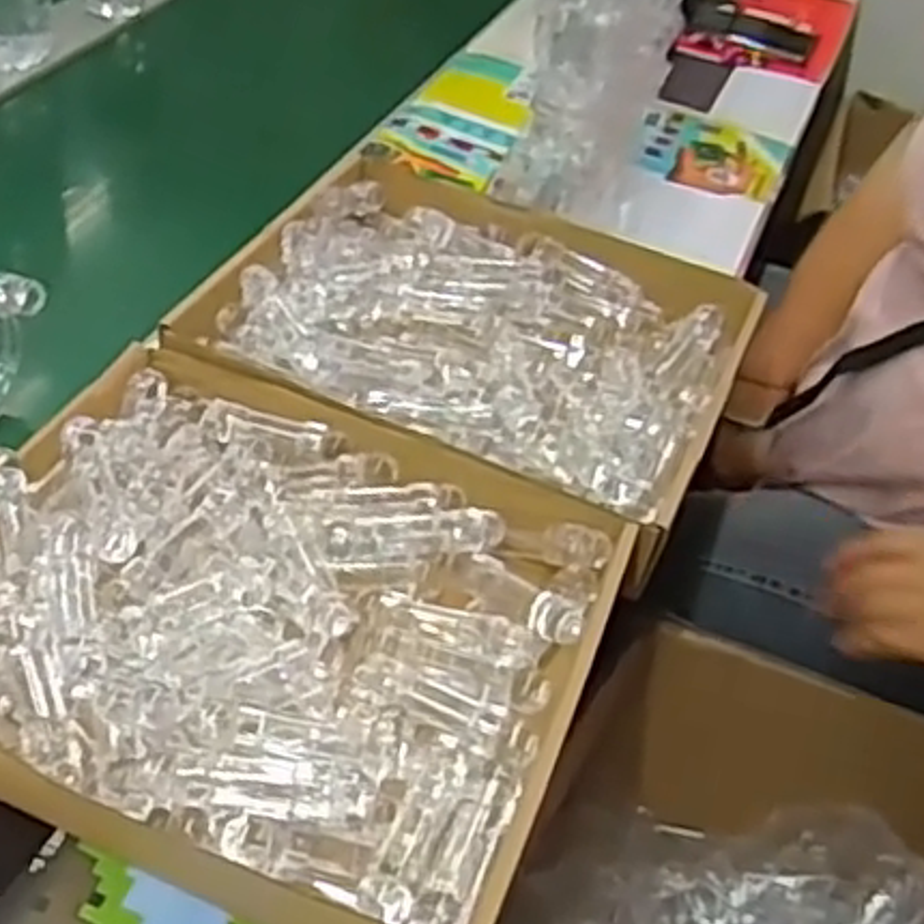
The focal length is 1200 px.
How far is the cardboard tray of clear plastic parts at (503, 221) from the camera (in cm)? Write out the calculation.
Edge pixels: (167, 312), (650, 578)
Physical span ≈ 36.2 cm
Apparent span = sqrt((650 - 167)^2 + (578 - 312)^2) = 551 px
Depth = focal length * physical span / apparent span = 1200 * 36.2 / 551 = 78.8 cm
